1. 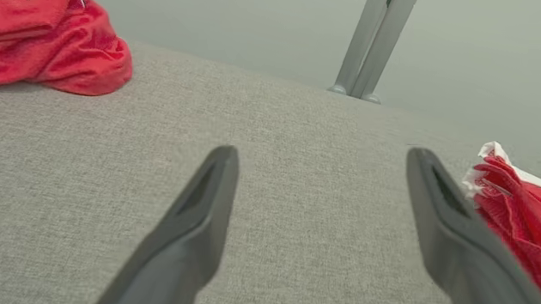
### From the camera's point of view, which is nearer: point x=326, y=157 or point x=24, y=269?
Point x=24, y=269

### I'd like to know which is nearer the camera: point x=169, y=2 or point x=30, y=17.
Point x=30, y=17

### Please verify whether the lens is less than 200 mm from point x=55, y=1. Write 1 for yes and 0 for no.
0

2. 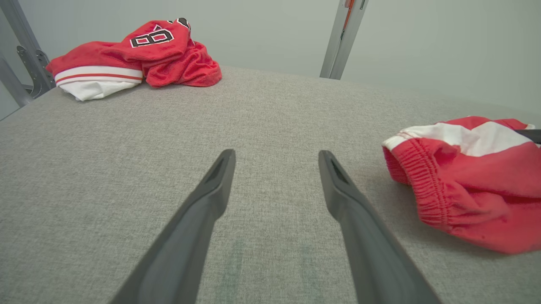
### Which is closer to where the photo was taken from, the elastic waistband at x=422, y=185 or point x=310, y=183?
The elastic waistband at x=422, y=185

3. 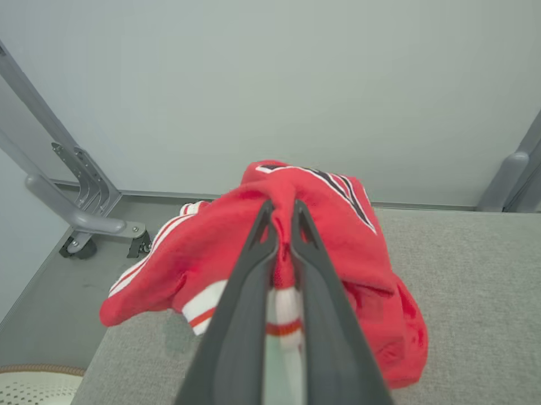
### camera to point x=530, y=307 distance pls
203 mm

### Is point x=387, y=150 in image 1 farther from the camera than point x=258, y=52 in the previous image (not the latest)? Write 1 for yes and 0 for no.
0

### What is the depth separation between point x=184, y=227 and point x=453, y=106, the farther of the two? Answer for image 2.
302 mm

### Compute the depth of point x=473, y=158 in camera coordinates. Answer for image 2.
190 mm

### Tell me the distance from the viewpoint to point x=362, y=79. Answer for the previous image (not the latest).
707 mm

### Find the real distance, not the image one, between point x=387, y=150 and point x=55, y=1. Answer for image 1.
282 mm

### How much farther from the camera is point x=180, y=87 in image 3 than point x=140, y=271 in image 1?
431 mm

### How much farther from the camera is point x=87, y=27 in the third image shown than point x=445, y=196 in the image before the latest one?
309 mm

